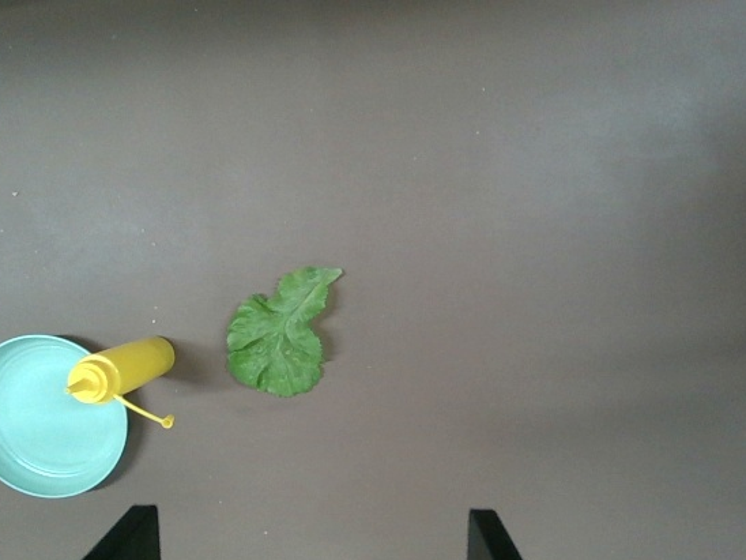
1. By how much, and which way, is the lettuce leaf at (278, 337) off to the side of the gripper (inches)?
2.8 in left, approximately.
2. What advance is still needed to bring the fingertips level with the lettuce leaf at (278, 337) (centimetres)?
About 43.8 cm.
